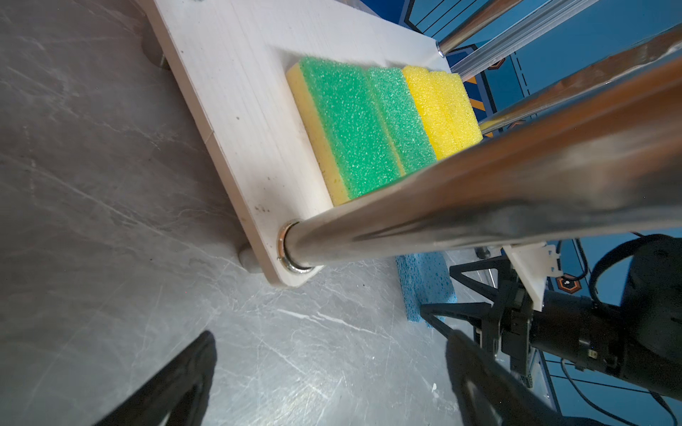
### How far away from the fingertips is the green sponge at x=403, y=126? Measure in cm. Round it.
20 cm

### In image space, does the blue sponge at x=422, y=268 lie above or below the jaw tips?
above

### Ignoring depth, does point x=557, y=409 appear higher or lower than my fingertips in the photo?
lower

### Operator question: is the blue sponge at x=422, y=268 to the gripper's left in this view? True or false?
false

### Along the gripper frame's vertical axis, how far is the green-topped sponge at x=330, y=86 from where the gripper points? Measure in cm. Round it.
up by 8 cm

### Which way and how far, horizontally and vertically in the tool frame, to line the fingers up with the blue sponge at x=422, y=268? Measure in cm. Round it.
right by 12 cm / down by 11 cm

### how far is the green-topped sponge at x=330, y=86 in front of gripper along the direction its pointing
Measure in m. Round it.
0.13 m

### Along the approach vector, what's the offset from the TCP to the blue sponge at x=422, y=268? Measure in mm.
176 mm

